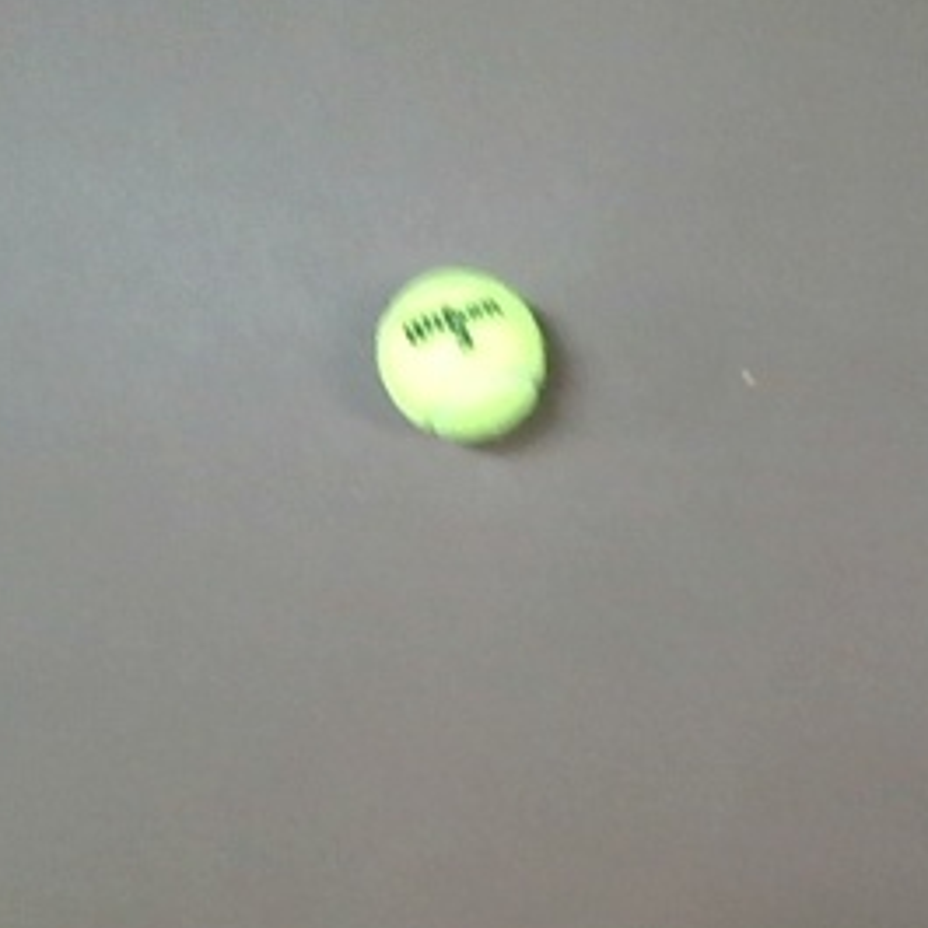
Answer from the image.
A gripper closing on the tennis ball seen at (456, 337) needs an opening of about 7.1cm.
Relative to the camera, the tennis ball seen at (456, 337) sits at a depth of 54.6cm.
